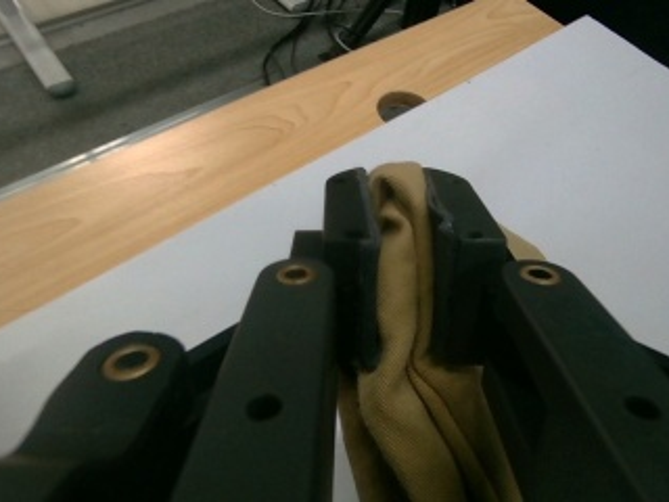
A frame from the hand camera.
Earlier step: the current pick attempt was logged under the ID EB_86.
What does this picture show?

A black robotic gripper is pinching a piece of tan fabric above a white surface, with a strip of wood and a grey floor behind it.

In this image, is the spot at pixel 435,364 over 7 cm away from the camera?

Yes.

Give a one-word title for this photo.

Grasping

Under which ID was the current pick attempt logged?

The pick attempt was logged under the ID EB_86.

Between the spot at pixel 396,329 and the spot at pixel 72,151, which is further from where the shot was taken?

That would be the spot at pixel 72,151.

